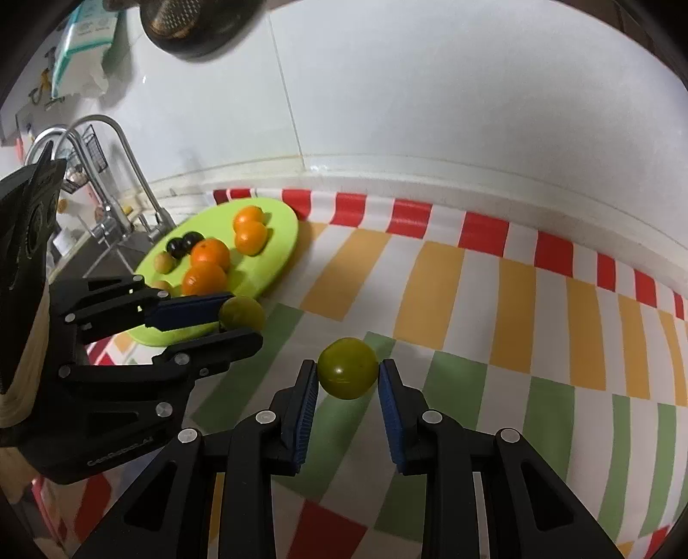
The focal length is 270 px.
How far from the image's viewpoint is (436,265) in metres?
0.210

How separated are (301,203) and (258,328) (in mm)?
190

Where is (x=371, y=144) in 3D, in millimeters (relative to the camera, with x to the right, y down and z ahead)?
(23, -148, 230)

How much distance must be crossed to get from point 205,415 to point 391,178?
25.5 cm

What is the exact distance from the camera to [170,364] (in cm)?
9.1

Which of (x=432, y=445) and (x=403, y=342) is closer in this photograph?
(x=432, y=445)

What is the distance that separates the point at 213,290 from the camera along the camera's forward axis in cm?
19.2

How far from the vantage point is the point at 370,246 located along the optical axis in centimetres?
23.7

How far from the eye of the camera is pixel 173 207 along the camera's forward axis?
1.363 ft

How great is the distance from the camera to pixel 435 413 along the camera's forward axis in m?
0.078

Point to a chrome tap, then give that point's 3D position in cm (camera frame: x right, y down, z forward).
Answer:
(139, 176), at (-29.2, -16.8, 25.8)

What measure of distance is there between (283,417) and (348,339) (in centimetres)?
5.1

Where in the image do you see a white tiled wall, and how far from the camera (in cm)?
[430, 107], 17.8 cm

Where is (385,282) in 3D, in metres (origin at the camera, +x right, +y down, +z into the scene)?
(0.029, -0.010, 0.205)

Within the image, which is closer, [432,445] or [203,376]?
[432,445]

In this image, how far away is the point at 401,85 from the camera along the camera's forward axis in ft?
0.564

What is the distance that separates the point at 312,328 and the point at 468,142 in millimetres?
206

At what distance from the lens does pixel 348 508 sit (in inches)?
4.12

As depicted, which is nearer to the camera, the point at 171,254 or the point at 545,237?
the point at 545,237
